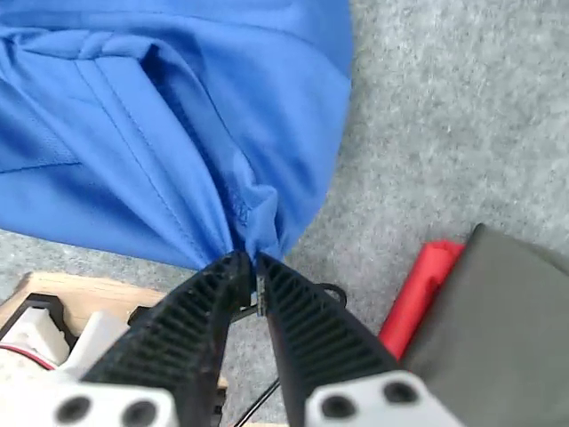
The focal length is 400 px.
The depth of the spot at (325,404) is 7.5 cm.
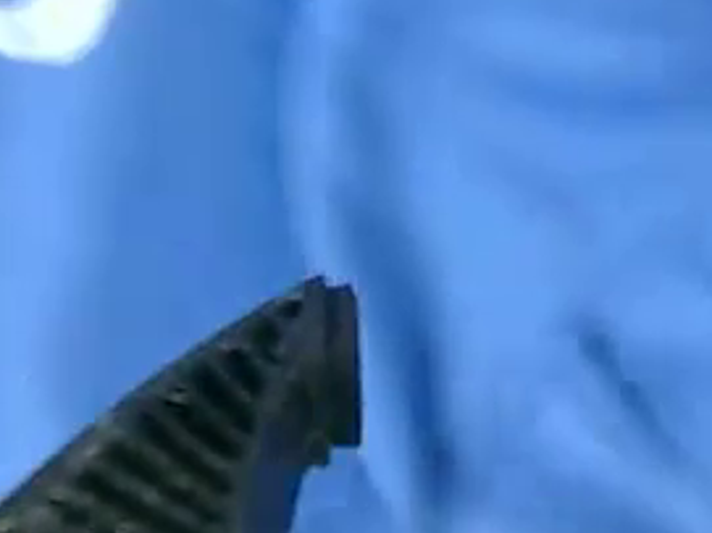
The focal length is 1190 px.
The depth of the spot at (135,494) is 10.0 cm.
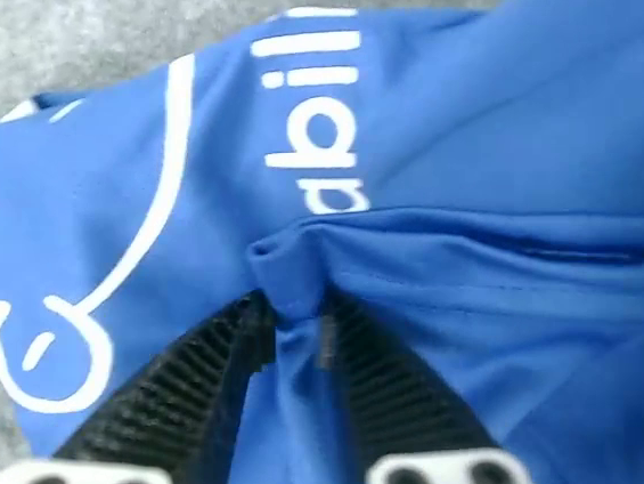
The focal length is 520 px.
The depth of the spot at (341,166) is 12.0 cm.
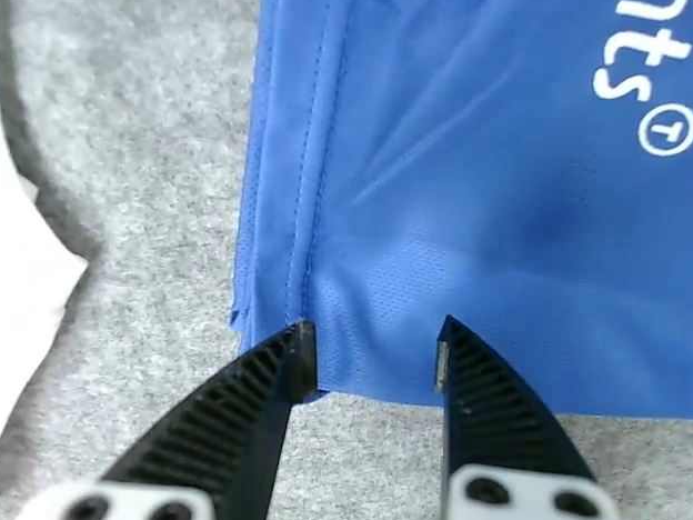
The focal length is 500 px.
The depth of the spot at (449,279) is 15.3 cm.
